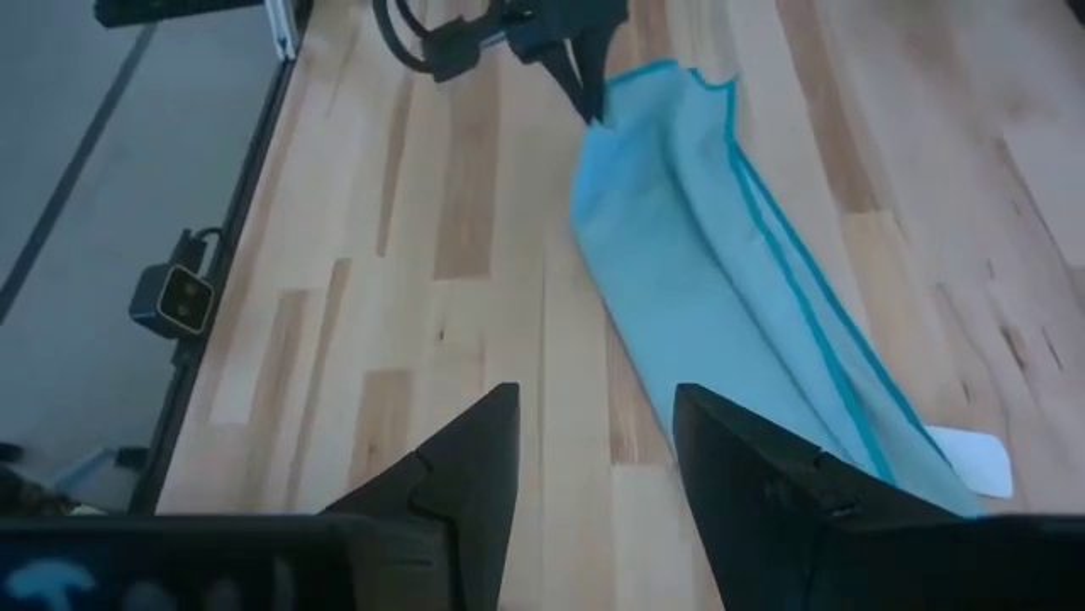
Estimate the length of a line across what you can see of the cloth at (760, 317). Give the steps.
Physical size ≈ 14.8 cm
Edge pixels: (644, 385), (824, 280)
Size in pixels = √((824 - 644)² + (385 - 280)²) = 208 px
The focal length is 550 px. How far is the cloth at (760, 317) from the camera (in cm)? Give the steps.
Depth = focal length × physical size / size in pixels = 550 × 14.8 / 208 = 39.1 cm
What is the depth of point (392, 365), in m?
0.41
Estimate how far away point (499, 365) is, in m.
0.39
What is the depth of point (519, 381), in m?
0.38
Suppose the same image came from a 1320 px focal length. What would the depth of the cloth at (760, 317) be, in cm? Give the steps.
Depth = focal length × physical size / size in pixels = 1320 × 14.8 / 208 = 93.9 cm
